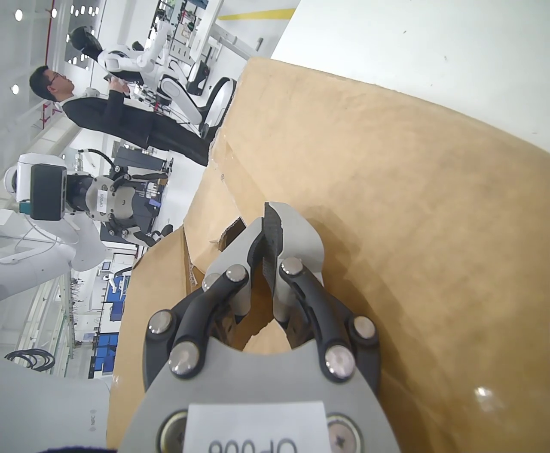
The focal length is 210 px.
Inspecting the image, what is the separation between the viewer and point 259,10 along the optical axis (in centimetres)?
239.3

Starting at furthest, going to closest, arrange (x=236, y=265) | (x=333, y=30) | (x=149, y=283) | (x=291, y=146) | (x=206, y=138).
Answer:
1. (x=206, y=138)
2. (x=333, y=30)
3. (x=149, y=283)
4. (x=291, y=146)
5. (x=236, y=265)

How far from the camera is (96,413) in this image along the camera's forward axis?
0.362 meters

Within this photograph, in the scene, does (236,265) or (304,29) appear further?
(304,29)

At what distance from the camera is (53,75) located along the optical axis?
44.15 inches

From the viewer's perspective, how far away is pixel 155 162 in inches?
202.93

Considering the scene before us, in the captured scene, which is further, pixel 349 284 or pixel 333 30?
pixel 333 30

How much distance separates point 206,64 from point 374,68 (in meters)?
4.663

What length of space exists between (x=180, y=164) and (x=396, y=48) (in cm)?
482.8

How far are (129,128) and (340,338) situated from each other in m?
1.882

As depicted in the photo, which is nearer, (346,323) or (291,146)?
(346,323)

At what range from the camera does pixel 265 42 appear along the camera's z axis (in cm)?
204.1

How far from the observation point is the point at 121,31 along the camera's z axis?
496.2cm

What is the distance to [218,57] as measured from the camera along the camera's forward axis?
3494 mm

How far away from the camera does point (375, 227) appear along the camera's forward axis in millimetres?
101

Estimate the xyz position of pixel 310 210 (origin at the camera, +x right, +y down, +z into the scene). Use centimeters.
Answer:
(2.6, -0.5, 13.5)

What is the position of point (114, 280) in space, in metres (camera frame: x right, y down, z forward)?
(-3.936, 1.582, 5.090)

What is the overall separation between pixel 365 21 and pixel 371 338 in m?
0.423

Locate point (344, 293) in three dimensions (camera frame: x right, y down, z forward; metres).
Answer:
(0.039, 0.039, 0.106)

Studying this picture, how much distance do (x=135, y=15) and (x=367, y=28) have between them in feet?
25.204

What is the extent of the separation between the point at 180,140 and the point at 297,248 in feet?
6.237

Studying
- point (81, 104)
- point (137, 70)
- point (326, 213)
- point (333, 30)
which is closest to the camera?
point (326, 213)

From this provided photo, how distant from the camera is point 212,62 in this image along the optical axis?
3719mm
